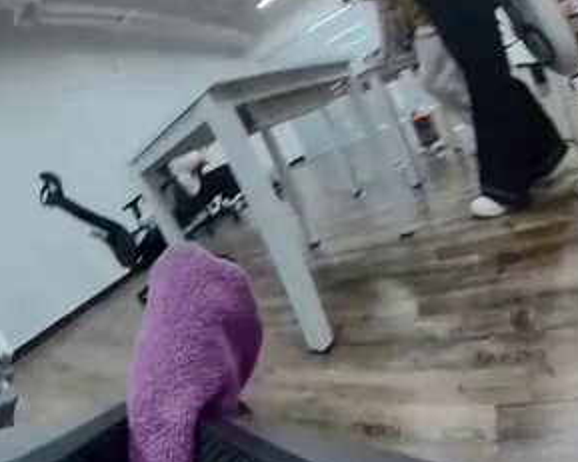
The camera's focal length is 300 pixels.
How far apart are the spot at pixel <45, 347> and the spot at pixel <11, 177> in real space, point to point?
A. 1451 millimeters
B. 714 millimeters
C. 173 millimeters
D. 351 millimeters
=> A
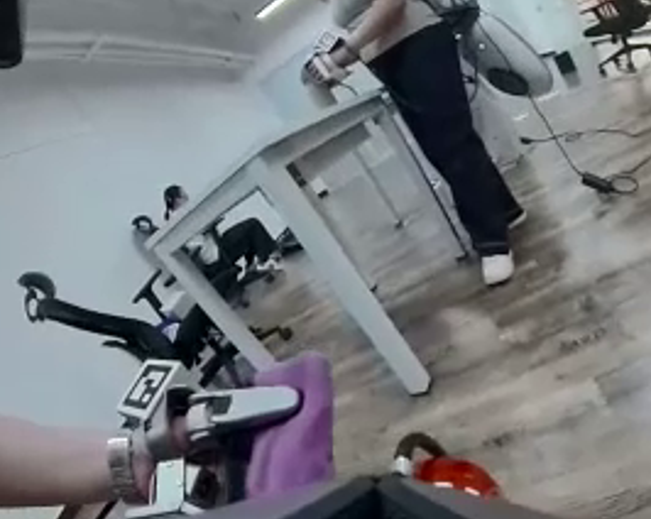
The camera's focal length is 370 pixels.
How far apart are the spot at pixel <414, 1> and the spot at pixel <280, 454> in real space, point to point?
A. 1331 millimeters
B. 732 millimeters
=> A
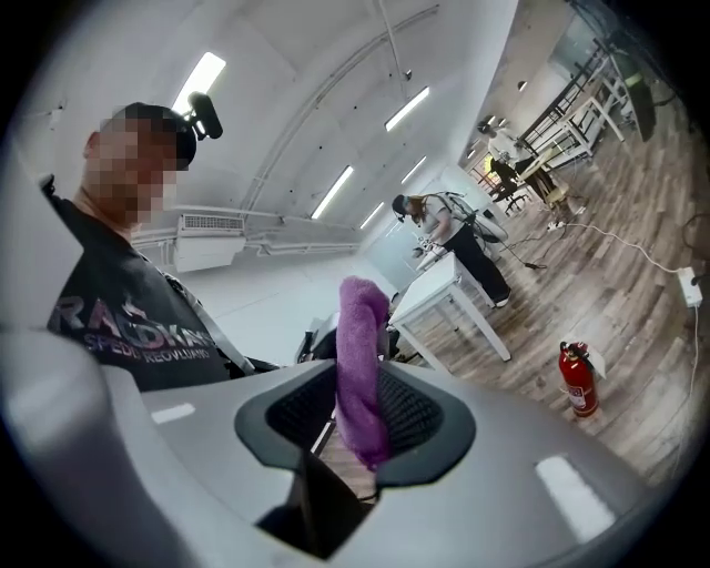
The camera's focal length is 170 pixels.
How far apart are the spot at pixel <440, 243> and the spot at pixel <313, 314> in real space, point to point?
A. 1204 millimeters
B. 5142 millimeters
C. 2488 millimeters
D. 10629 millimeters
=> C
